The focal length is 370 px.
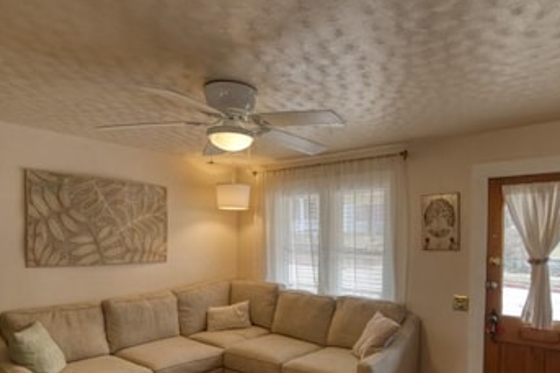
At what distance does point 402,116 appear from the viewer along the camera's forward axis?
2.70 meters

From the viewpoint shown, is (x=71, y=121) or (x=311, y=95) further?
(x=71, y=121)

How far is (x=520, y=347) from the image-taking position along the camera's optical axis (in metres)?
2.48

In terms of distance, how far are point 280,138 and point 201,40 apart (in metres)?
1.03

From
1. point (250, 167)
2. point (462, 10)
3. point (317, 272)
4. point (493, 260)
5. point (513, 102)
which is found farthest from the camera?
point (250, 167)

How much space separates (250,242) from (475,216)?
2.78 metres

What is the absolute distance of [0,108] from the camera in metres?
3.03

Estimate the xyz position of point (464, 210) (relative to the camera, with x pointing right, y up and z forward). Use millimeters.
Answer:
(1571, -207, 2921)

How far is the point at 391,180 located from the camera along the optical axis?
11.2 ft

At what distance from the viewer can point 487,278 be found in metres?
2.70

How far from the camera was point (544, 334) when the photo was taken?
2360 millimetres

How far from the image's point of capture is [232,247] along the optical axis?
4827 mm

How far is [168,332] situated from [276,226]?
1.59 meters

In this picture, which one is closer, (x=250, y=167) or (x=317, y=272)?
(x=317, y=272)

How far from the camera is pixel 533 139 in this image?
8.65 feet

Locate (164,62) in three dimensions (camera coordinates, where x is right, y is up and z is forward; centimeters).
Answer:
(-53, 57, 208)

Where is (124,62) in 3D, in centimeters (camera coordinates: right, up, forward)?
(-73, 57, 213)

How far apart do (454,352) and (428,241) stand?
0.98m

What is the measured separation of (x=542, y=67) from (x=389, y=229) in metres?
1.84

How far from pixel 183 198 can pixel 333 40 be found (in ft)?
9.94

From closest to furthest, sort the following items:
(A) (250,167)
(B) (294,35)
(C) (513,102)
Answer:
1. (B) (294,35)
2. (C) (513,102)
3. (A) (250,167)

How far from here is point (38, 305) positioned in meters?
3.32

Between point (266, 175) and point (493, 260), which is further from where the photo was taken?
point (266, 175)
